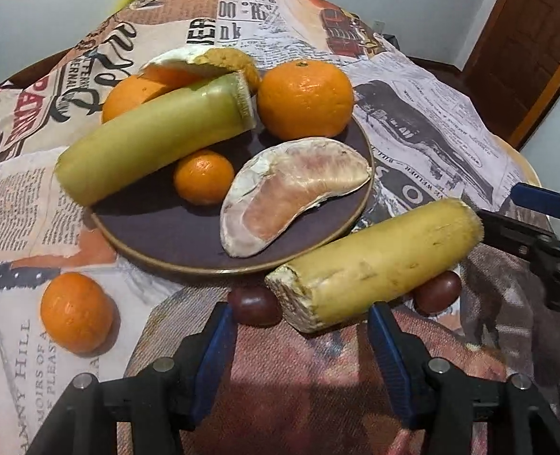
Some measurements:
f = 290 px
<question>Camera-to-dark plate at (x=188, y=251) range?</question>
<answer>Depth: 14.0 cm.</answer>
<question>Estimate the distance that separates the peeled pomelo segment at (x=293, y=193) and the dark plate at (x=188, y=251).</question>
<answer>About 6.3 cm.</answer>
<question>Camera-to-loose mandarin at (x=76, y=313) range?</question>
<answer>Maybe 9.8 cm.</answer>
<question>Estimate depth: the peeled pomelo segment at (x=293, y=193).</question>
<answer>About 15.8 cm.</answer>
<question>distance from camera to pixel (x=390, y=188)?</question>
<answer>Roughly 18.5 cm.</answer>
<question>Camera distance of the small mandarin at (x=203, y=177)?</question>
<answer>It's roughly 14.6 cm from the lens.</answer>
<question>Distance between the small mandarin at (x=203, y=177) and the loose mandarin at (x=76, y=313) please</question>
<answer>Somewhere around 9.1 cm.</answer>
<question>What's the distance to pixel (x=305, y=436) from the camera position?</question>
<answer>I'd say 9.8 cm.</answer>
